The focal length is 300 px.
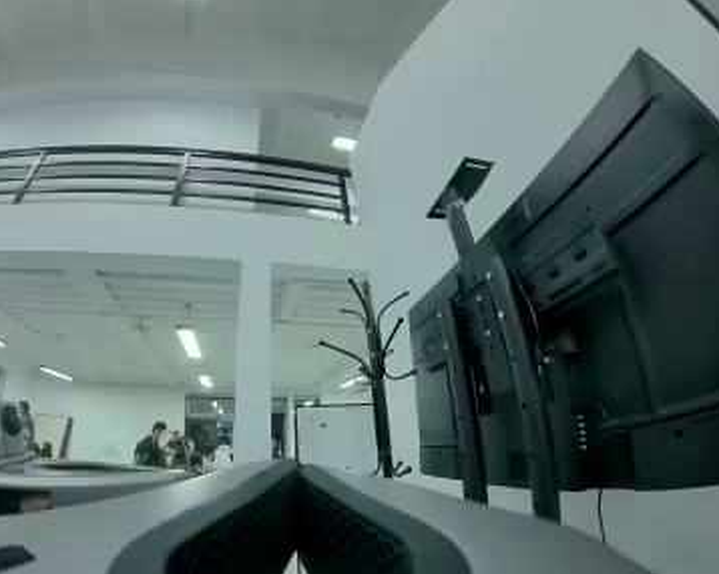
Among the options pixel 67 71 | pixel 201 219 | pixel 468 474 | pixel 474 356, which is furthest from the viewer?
pixel 67 71

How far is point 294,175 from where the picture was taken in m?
2.730

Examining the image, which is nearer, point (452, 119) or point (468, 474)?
point (468, 474)

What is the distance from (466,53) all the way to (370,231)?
4.429 feet

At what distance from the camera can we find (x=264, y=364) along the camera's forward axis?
1.706m

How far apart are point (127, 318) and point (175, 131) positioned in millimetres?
2119

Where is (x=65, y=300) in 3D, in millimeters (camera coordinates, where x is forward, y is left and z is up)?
(2328, 3100, -80)

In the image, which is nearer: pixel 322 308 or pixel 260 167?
pixel 260 167

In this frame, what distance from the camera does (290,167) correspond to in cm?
274.1

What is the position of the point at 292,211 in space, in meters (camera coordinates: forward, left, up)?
(2.660, 0.592, 0.686)

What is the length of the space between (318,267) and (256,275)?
1.469 ft

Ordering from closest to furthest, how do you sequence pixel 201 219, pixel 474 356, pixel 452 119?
pixel 474 356, pixel 452 119, pixel 201 219

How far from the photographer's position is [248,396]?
1.595 metres

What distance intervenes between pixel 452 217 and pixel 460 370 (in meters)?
0.413

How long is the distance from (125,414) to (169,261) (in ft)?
16.055

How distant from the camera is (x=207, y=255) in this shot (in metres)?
1.858

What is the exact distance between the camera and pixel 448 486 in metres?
1.022

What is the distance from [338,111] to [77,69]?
3.371 m

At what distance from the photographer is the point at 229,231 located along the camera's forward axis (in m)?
1.989

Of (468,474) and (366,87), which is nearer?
(468,474)

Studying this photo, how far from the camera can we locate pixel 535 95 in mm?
843

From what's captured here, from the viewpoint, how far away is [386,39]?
337.4 cm

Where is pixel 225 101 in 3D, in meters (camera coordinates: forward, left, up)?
(3.200, 1.542, 2.318)
